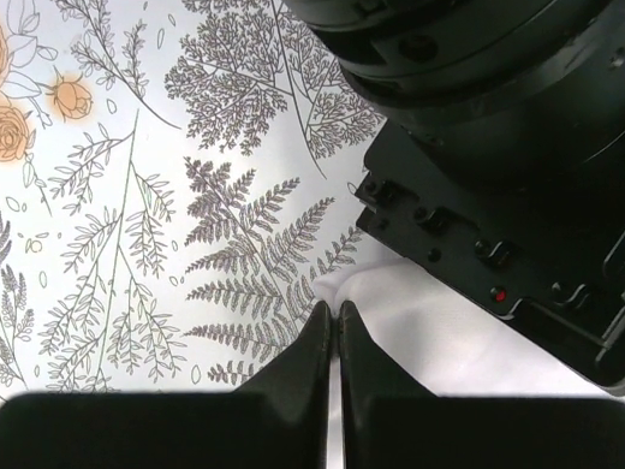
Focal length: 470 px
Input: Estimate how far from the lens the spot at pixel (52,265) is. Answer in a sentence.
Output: Measured from the camera, the spot at pixel (52,265) is 238 millimetres away.
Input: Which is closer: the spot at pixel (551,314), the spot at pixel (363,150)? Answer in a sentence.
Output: Comparing the spot at pixel (551,314) and the spot at pixel (363,150), the smaller distance from the camera belongs to the spot at pixel (551,314).
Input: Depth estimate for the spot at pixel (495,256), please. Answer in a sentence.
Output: Measured from the camera, the spot at pixel (495,256) is 105 millimetres away.
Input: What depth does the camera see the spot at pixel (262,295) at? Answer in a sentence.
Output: The distance between the camera and the spot at pixel (262,295) comes out to 220 millimetres.
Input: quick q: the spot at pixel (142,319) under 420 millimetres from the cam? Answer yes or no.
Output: yes
